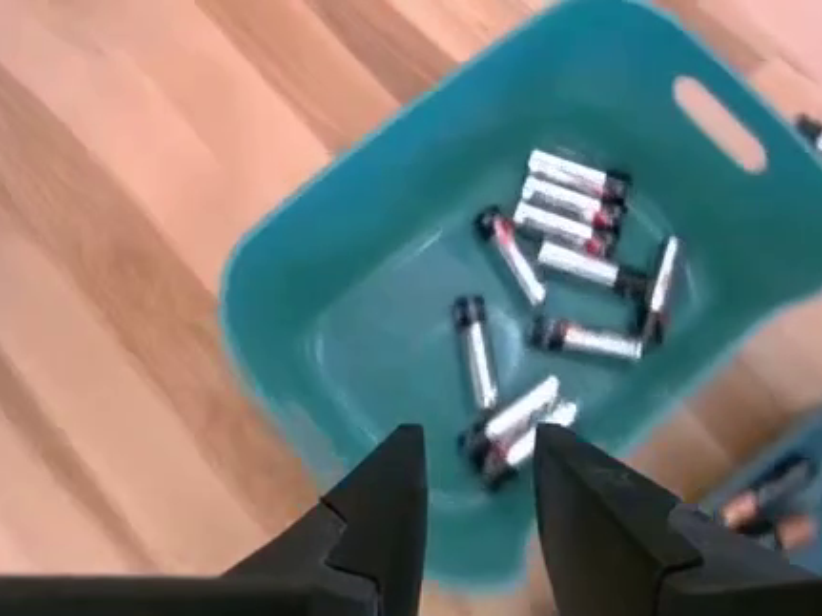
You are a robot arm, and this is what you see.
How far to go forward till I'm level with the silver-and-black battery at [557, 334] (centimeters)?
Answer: approx. 16.1 cm
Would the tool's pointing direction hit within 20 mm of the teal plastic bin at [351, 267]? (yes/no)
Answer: no
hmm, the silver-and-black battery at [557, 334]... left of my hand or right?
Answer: right
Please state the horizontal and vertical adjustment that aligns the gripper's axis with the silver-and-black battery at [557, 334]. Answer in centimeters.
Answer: 5.3 cm to the right, 3.5 cm down
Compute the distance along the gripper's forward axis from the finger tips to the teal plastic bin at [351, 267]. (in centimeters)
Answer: approx. 17.8 cm
